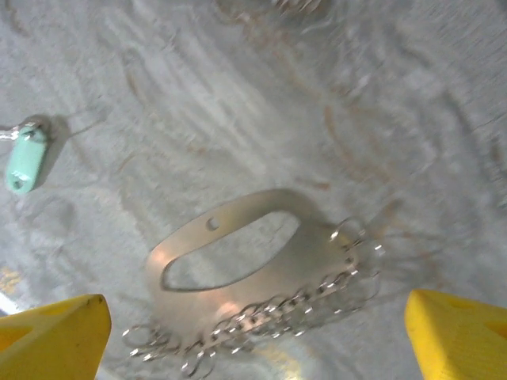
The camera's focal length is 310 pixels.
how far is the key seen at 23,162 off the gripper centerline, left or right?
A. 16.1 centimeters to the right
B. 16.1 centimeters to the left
B
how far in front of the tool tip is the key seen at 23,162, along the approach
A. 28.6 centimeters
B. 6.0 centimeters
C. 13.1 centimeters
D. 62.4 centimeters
C
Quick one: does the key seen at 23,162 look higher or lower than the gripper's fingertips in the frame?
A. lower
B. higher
B
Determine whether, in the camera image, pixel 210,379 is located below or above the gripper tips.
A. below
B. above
A
